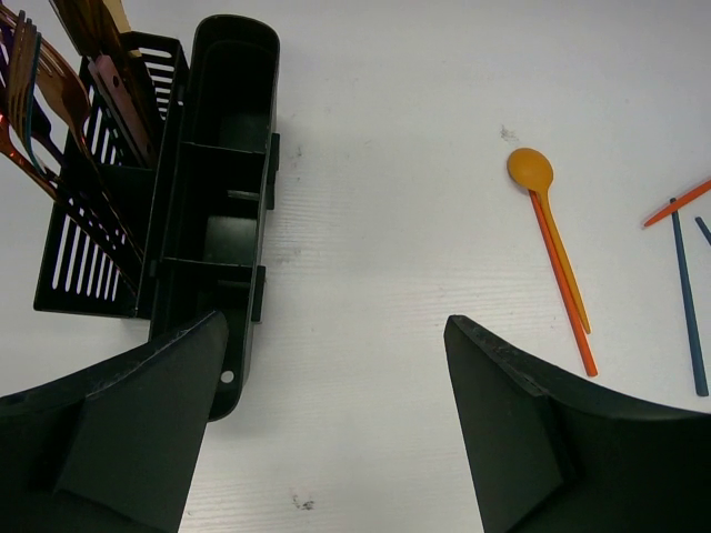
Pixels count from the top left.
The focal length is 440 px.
Which way is the yellow-orange spoon from the gripper, left or right? -> right
Distance between end-effector fingertips and the orange stick at 573,317, in centimeters? -> 30.3
How much does the wrist need to advance for the fingertips to be even with the yellow-orange spoon, in centimeters? -> 23.8
